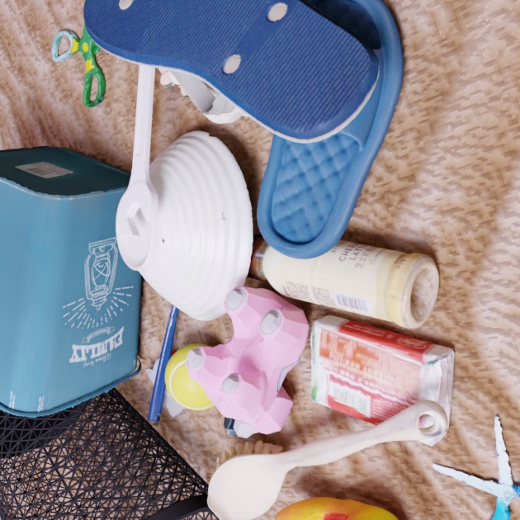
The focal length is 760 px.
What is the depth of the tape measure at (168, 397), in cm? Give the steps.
Opposite edges: (145, 369), (178, 415)
Actual size ~ 6.1 cm
Size in pixels = sqrt((178 - 145)**2 + (415 - 369)**2) = 57 px
Depth = focal length * actual size / size in pixels = 760 * 6.1 / 57 = 81.3 cm
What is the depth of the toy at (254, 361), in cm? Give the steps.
Opposite edges: (247, 287), (247, 437)
Actual size ~ 13.1 cm
Size in pixels = 437 - 287 = 150 px
Depth = focal length * actual size / size in pixels = 760 * 13.1 / 150 = 66.4 cm
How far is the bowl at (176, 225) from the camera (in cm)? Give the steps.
Opposite edges: (195, 131), (196, 320)
Actual size ~ 17.3 cm
Size in pixels = sqrt((196 - 195)**2 + (320 - 131)**2) = 189 px
Depth = focal length * actual size / size in pixels = 760 * 17.3 / 189 = 69.6 cm
